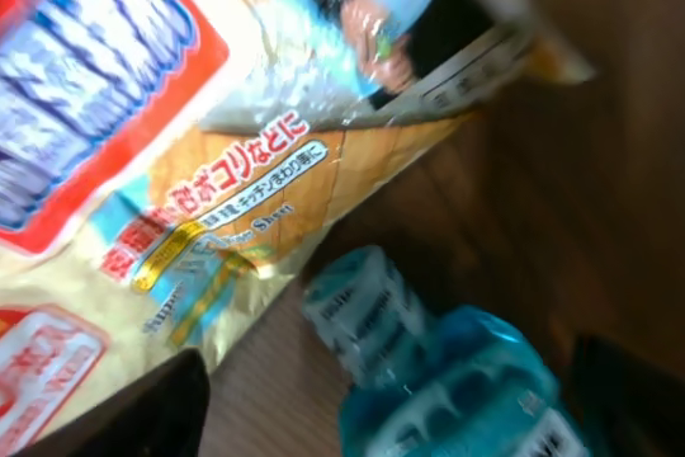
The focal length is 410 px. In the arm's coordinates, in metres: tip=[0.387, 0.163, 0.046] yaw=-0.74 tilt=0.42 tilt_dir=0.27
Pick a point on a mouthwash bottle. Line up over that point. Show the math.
Mouthwash bottle: pixel (452, 397)
Going straight down, the gripper lands at: (357, 342)
Error right in the image ≈ 0.027 m
Error up in the image ≈ -0.016 m
Image right, in the arm's axes = (cos(yaw), sin(yaw)) = (cos(-0.74), sin(-0.74)) = (0.738, -0.674)
Image up, in the arm's axes = (-sin(yaw), cos(yaw)) = (0.674, 0.738)
Move = error right × image right + error up × image up = 0.027 × (0.738, -0.674) + (-0.016) × (0.674, 0.738) = (0.009, -0.030) m
Goal = tip + move = (0.387, 0.163) + (0.009, -0.030) = (0.396, 0.133) m
Length of the move = √(0.009² + (-0.030)²) = 0.031 m
Lined up to begin with (within 0.02 m)? 0.031 ≥ 0.02, so no
